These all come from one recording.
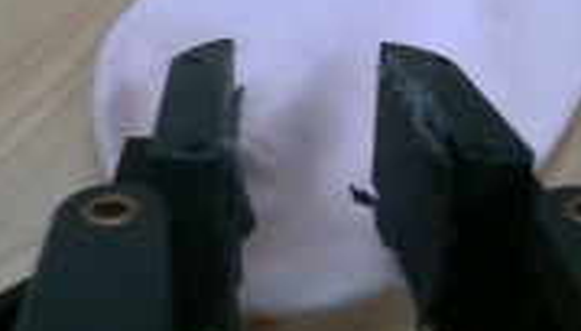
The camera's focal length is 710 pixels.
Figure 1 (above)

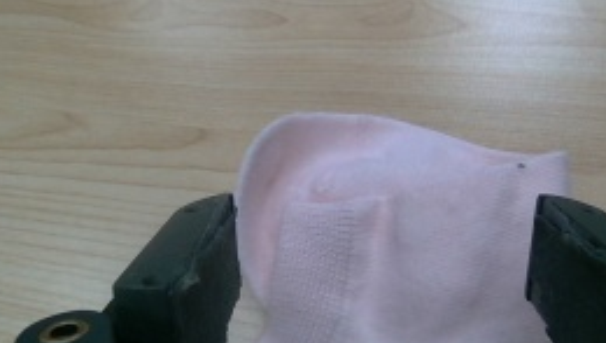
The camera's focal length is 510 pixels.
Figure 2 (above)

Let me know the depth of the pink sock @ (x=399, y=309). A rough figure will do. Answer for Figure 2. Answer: 11 centimeters
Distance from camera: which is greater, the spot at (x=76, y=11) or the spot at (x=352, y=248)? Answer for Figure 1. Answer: the spot at (x=76, y=11)
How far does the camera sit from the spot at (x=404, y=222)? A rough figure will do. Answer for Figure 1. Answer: 9 centimeters
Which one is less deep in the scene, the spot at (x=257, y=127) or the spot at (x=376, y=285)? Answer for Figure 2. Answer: the spot at (x=376, y=285)
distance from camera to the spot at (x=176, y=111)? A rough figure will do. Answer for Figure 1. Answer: 8 centimeters
